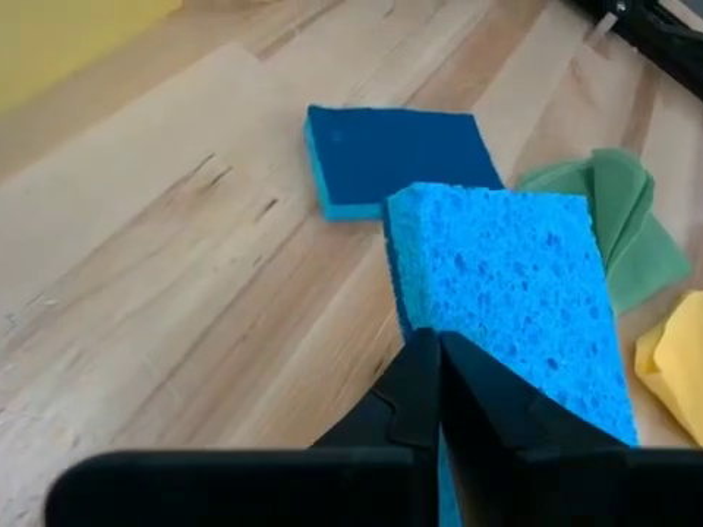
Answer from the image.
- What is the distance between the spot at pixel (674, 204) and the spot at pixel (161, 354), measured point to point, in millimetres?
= 365
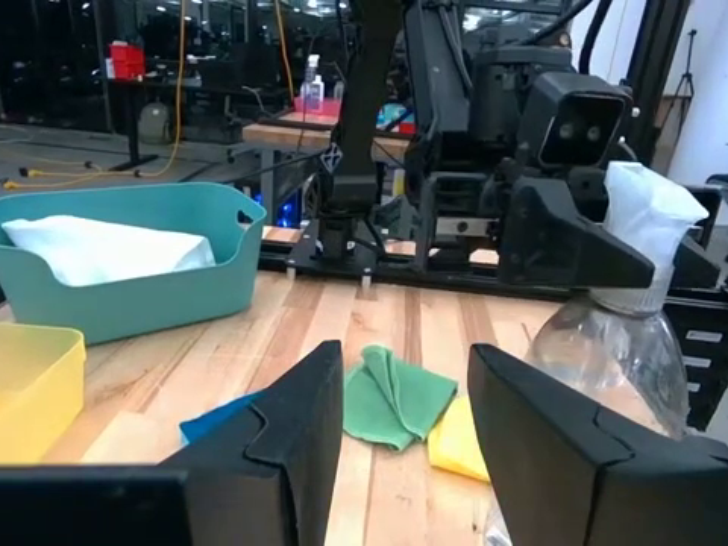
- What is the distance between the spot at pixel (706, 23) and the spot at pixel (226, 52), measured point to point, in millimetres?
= 3904
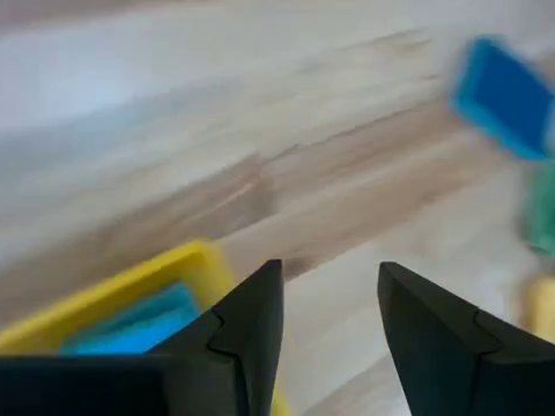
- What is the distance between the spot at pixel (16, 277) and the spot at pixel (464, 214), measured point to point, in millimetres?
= 298
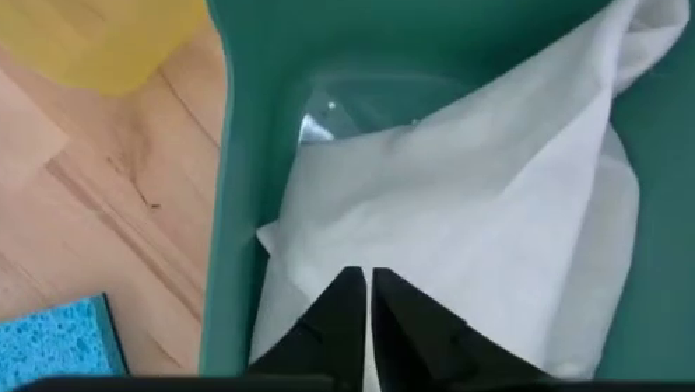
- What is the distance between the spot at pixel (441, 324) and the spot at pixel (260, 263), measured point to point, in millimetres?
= 158
